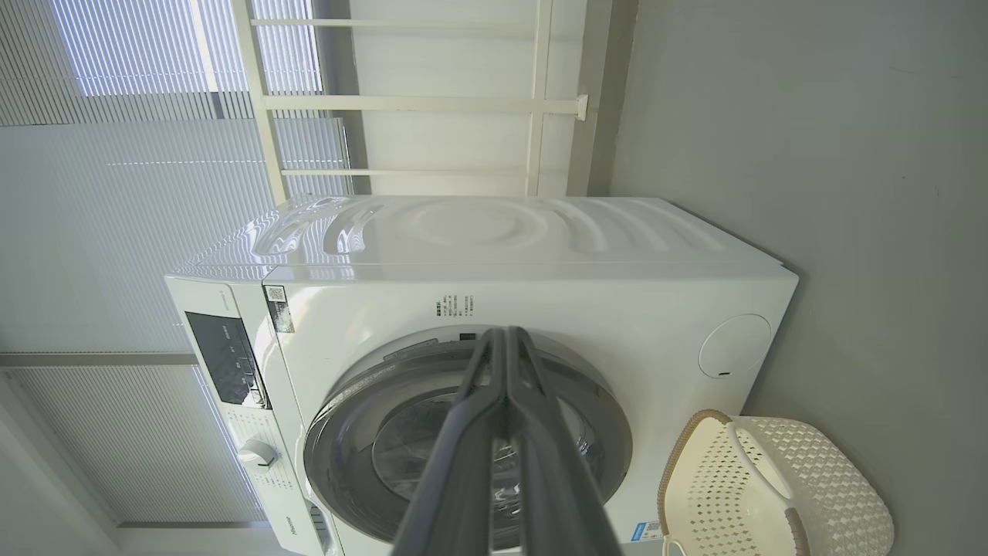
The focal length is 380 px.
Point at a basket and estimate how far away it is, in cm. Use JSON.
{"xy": [804, 504], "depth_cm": 35.1}
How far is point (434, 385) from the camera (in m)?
0.46
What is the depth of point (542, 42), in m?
0.85
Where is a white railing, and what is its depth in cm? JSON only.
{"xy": [536, 106], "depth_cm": 90.1}
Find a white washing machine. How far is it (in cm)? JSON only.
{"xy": [341, 303], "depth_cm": 43.1}
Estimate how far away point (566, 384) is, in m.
0.44
